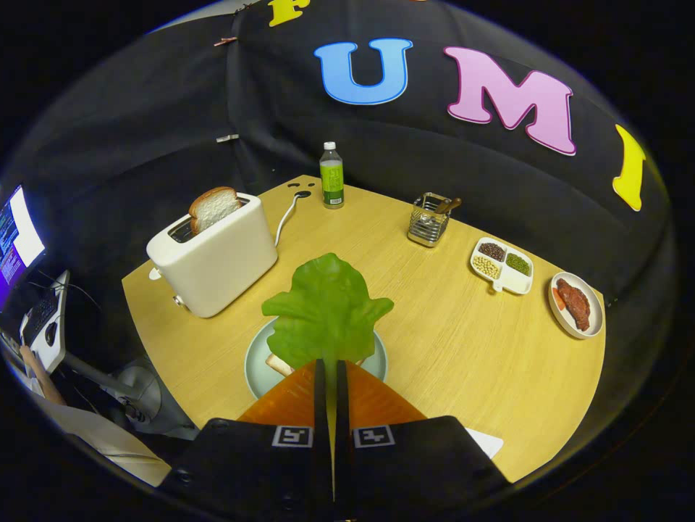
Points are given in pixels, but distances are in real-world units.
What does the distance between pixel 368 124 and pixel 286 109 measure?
0.36 metres

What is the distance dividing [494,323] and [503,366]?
3.78 inches

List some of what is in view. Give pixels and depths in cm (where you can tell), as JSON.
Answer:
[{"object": "brown-crusted bread slice", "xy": [214, 207], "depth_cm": 31.2}, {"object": "bright green lettuce leaf", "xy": [329, 312]}, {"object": "pale grey-green plate", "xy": [255, 362], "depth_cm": 29.5}, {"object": "light wood-grain table", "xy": [479, 348], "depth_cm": 32.0}, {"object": "cream-white toaster", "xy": [212, 257], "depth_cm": 32.4}]

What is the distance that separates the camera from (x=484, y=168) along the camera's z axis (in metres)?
0.52

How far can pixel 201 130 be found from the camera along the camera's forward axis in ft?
2.31

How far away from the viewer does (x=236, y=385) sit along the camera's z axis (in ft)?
0.94

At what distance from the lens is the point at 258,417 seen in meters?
0.07

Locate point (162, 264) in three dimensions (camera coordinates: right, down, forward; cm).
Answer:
(-26.1, 0.3, 26.2)

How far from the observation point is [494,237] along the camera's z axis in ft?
1.91

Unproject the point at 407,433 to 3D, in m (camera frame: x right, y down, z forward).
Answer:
(0.022, 0.068, 0.060)

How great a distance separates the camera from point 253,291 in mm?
437

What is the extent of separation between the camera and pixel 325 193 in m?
0.66

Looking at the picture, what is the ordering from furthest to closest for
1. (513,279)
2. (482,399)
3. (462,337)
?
(513,279) > (462,337) > (482,399)

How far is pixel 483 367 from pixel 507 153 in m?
0.57

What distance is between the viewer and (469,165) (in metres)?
0.54

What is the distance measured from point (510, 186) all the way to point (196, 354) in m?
0.84

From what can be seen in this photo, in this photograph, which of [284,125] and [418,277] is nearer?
[418,277]

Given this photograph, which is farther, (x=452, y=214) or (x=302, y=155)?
(x=302, y=155)
